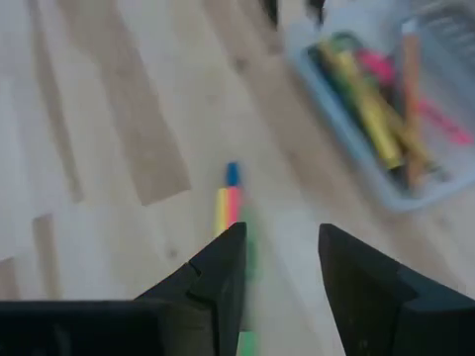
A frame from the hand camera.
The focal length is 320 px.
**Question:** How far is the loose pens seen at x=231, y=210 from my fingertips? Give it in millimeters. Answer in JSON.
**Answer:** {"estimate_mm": 167}

